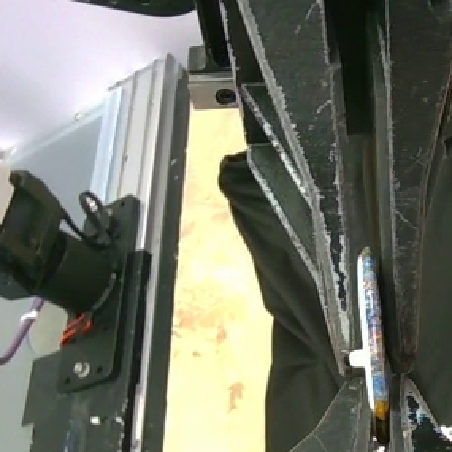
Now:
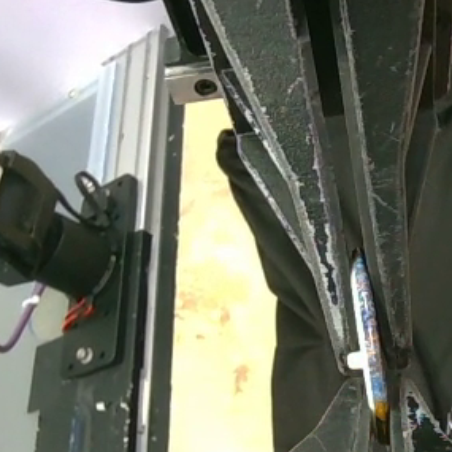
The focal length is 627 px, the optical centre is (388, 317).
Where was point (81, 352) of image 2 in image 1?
[78, 367]
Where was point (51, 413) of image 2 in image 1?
[46, 426]
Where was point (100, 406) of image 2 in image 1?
[95, 420]
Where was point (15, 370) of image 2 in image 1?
[10, 383]
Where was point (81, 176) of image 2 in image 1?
[85, 196]
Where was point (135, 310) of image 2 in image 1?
[133, 326]
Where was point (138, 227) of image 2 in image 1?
[139, 247]
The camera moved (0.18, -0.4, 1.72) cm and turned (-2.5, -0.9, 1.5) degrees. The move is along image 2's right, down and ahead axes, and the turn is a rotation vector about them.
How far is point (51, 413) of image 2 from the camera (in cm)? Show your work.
Match in image 1: (46, 426)
Lens distortion: too large to triangulate
Depth: about 54.2 cm
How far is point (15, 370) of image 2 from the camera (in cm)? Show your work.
Match in image 1: (10, 383)
Lens distortion: too large to triangulate
Depth: about 59.3 cm
